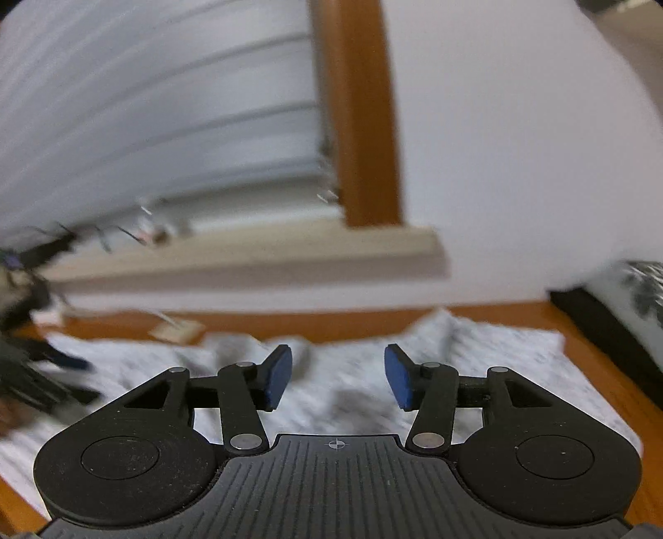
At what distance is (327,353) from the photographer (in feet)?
0.982

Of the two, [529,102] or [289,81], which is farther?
[289,81]

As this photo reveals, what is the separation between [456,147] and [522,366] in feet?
0.856

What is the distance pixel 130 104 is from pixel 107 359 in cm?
45.1

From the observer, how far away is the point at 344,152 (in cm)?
35.3

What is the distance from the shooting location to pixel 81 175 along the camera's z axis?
18.80 inches

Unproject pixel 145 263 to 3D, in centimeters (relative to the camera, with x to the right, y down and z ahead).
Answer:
(-29.0, -2.2, 40.5)

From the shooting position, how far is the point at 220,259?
1.270ft

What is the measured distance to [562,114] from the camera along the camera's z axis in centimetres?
29.9

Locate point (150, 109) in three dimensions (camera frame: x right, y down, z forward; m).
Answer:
(-0.337, -0.300, 0.424)

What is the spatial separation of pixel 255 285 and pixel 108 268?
0.871 feet

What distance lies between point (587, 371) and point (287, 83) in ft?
1.749

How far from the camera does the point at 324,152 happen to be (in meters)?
0.398

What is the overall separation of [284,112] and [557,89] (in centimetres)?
39.6

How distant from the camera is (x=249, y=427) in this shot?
62 mm

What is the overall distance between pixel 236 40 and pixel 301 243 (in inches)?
14.11

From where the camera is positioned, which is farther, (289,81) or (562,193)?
(289,81)

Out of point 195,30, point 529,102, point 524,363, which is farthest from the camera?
point 195,30

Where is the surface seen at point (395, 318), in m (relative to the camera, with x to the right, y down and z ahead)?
(0.072, 0.052, 0.398)

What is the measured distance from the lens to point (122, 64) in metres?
0.388

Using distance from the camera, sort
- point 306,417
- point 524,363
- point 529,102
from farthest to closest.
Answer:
1. point 529,102
2. point 524,363
3. point 306,417

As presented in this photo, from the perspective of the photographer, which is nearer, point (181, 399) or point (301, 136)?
point (181, 399)

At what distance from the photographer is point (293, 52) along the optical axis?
0.378m
